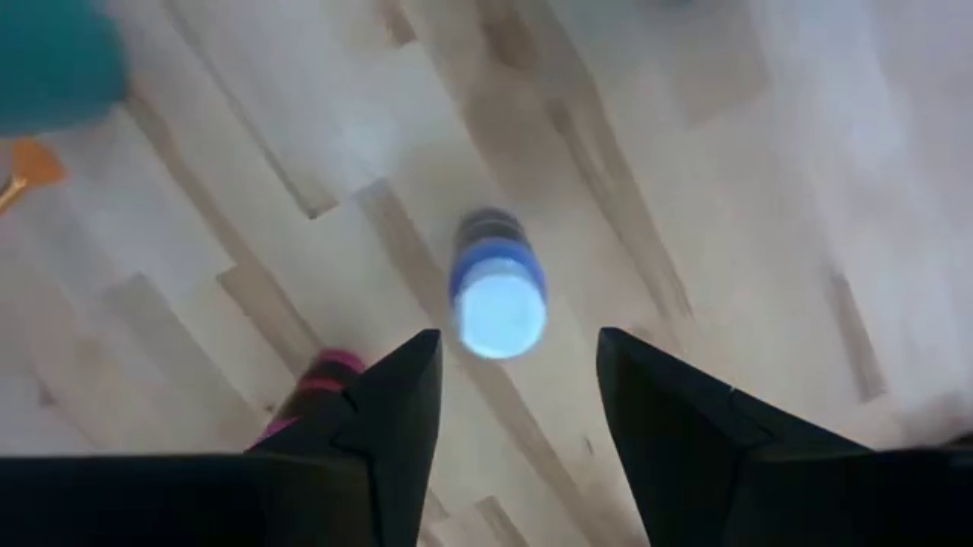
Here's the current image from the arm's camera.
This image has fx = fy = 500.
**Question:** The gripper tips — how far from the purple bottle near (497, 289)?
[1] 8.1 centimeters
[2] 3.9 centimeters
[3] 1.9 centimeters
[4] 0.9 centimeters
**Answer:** 2

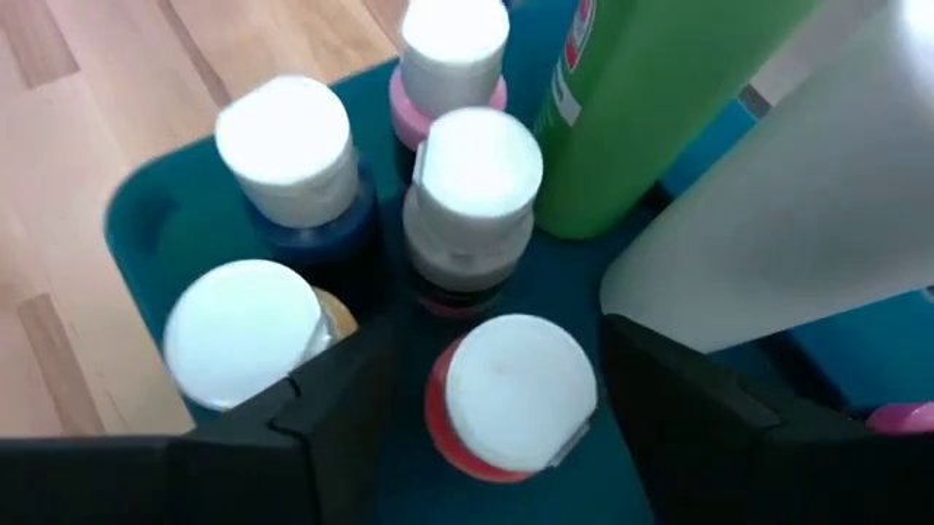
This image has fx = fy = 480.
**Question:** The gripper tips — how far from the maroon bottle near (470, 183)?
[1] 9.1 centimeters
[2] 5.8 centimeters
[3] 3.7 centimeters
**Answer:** 3

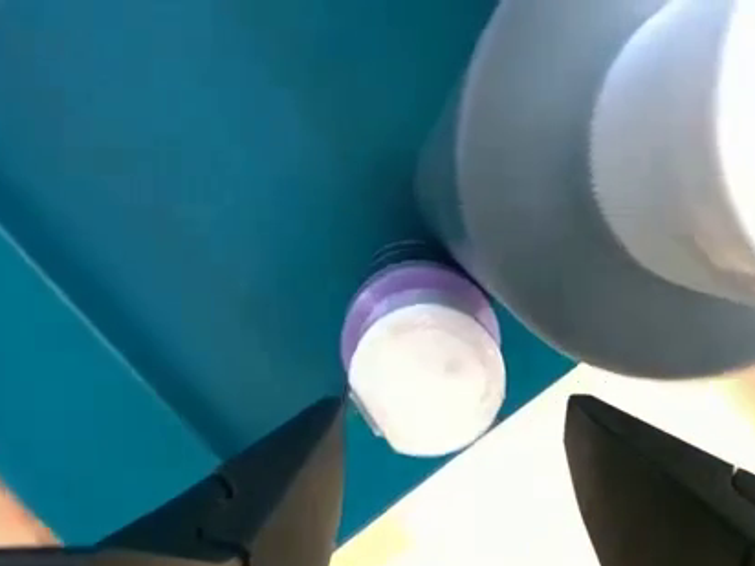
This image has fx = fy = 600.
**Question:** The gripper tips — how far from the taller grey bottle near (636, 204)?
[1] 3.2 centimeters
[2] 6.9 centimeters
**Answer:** 2

